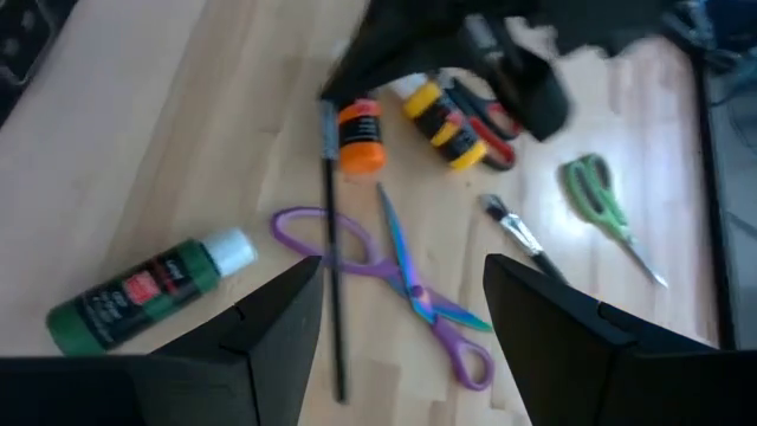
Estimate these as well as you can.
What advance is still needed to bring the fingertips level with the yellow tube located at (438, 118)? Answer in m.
0.225 m.

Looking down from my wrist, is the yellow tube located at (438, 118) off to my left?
No.

